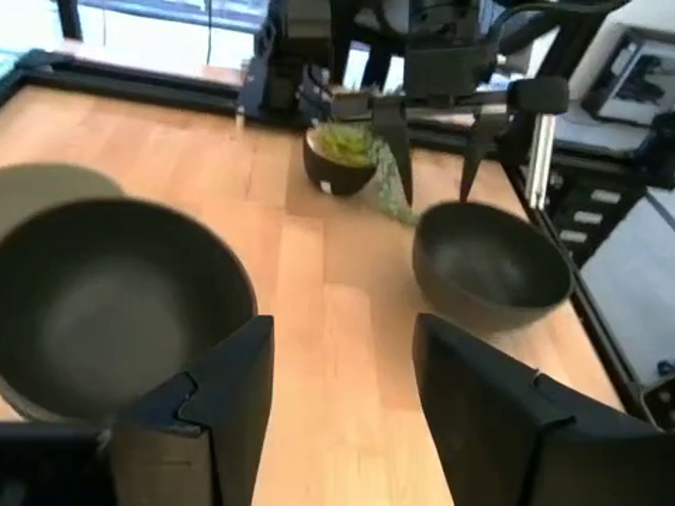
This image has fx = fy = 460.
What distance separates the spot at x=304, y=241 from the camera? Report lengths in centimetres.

Roughly 50.8 centimetres from the viewpoint.

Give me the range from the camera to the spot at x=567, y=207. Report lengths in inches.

Somewhere near 31.2 inches.

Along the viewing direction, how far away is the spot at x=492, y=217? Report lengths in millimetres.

Roughly 500 millimetres from the viewpoint.

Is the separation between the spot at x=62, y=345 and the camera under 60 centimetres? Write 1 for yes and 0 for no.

1

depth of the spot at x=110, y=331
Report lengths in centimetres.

Its depth is about 28.3 centimetres.

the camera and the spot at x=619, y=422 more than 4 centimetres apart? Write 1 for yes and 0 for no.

1

